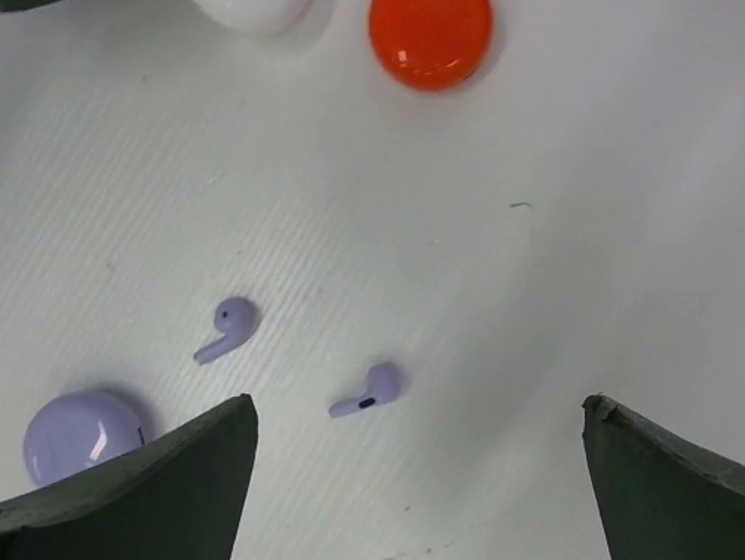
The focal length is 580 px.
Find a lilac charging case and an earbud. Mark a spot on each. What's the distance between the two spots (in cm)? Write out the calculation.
Lilac charging case: at (80, 430), depth ≈ 23.6 cm
Earbud: at (236, 314), depth ≈ 23.6 cm
Difference across the image ≈ 8.0 cm
Depth difference = 23.6 − 23.6 = 0.0 cm
Distance = √(difference across the image² + depth difference²) = √(8.0² + 0.0²) = 8.0 cm
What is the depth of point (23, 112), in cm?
24.5
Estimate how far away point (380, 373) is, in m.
0.239
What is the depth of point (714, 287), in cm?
23.8
